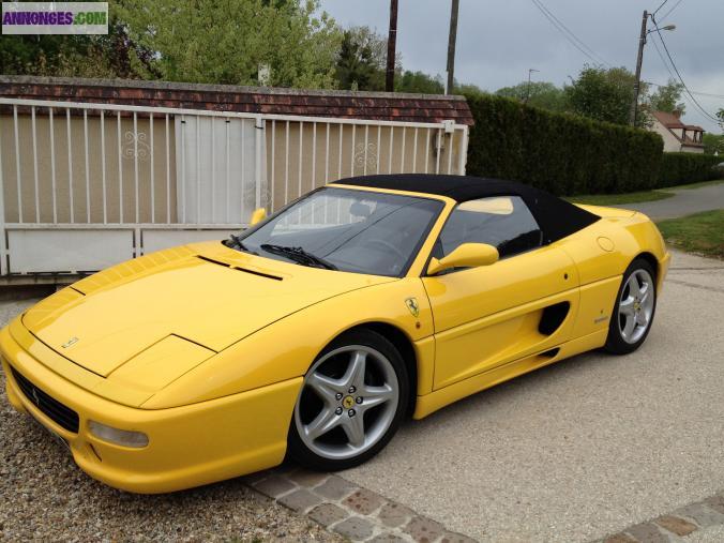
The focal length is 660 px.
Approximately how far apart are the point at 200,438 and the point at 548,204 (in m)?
2.90

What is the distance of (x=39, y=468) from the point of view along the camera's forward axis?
2978mm

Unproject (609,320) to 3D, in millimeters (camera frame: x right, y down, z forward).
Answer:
(1711, 340, 4542)

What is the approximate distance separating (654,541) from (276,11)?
16.9m

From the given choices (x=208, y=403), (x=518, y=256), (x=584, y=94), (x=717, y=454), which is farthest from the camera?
(x=584, y=94)

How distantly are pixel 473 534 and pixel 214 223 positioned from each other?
15.0 feet

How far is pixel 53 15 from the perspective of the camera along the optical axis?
21.4 metres

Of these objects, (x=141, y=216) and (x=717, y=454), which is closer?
(x=717, y=454)

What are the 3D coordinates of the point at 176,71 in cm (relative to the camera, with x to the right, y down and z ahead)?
(-473, -510, 1677)

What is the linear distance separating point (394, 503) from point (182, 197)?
14.4ft

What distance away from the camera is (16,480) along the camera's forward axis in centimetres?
288

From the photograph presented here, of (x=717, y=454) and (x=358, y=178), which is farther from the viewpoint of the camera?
(x=358, y=178)

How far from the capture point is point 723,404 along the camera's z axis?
399cm

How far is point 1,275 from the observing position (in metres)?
5.66

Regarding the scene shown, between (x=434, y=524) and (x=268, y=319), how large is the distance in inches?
42.4

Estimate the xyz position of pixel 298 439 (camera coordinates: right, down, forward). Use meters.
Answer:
(-0.28, 0.73, 2.85)

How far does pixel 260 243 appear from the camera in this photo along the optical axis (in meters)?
3.91

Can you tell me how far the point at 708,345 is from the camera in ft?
16.9

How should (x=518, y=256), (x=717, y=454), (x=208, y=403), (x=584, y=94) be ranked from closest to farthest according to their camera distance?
(x=208, y=403), (x=717, y=454), (x=518, y=256), (x=584, y=94)

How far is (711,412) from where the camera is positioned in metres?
3.86

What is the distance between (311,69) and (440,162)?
1127 cm

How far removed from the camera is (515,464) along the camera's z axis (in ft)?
10.4

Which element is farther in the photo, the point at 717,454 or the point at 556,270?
the point at 556,270
